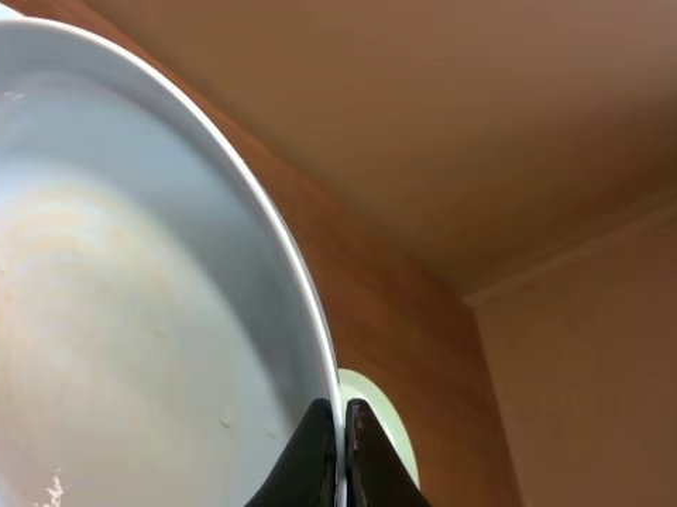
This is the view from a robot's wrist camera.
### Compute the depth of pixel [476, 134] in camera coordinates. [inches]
24.3 inches.

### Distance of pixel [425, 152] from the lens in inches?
25.0 inches.

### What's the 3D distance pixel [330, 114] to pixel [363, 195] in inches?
5.8 inches.

